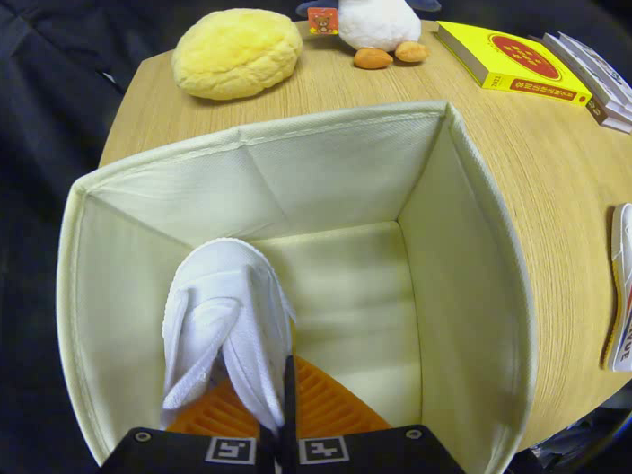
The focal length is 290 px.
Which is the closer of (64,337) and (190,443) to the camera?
(190,443)

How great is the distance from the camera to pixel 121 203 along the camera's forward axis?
156mm

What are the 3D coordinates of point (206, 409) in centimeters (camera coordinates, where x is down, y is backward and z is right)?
(7.4, -8.6, -3.8)

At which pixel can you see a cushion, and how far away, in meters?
(236, 54), 0.259 meters

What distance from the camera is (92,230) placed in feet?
0.45

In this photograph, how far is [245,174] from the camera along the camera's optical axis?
15.6cm

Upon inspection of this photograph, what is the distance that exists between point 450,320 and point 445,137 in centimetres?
12.2

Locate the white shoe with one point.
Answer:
[228,324]

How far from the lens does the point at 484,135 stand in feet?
0.99

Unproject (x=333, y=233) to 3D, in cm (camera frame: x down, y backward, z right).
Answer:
(-0.3, -26.3, 1.6)

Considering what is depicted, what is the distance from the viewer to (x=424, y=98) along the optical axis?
1.059 feet

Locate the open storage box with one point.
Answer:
(482,284)

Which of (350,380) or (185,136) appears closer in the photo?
(350,380)

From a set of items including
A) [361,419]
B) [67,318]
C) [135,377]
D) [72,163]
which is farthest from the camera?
[72,163]

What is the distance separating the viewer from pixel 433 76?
333 millimetres

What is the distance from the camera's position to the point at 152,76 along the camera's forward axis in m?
0.41

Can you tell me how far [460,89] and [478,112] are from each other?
0.05 meters

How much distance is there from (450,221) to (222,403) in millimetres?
150

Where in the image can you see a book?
[512,65]

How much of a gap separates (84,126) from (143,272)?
79.1cm

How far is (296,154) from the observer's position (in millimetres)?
145

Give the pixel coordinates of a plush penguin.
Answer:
[374,4]

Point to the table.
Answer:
[556, 175]
